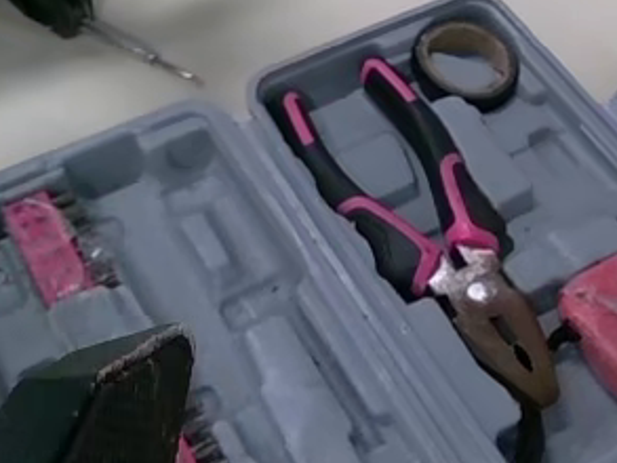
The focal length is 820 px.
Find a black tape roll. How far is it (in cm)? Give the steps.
Pixel: (455, 38)
Edge pixels: (413, 49), (516, 78)
Size in the image = sqrt((516 - 413)^2 + (78 - 49)^2) = 107 px
Physical size: about 4.4 cm
Distance = focal length * physical size / size in the image = 820 * 4.4 / 107 = 33.7 cm
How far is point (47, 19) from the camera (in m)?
0.337
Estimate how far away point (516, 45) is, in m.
0.343
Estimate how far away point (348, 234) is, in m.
0.292
